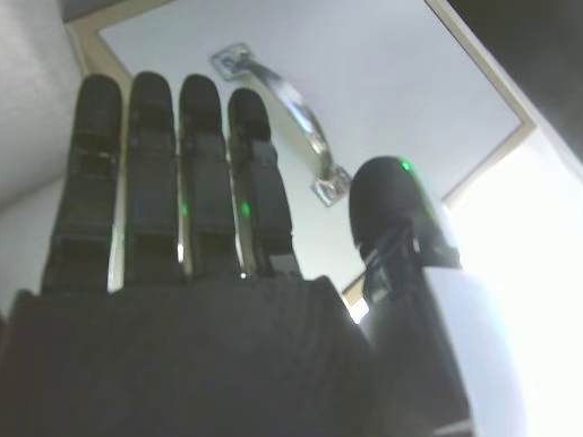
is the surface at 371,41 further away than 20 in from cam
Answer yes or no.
No.
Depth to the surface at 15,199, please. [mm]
372 mm.
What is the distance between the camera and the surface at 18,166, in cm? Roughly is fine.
34 cm.
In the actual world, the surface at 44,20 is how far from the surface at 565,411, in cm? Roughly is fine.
73 cm.
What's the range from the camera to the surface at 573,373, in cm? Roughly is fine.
49 cm.
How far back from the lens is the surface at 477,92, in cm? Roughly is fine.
32 cm.
